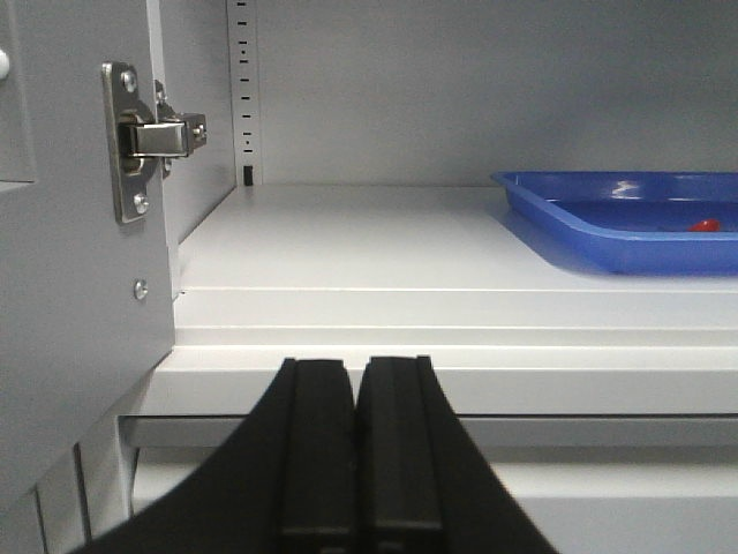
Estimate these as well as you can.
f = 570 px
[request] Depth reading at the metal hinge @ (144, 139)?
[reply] Around 22.8cm
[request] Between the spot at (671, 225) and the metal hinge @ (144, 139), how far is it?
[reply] Around 44.7cm
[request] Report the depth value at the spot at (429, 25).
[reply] Around 64.2cm
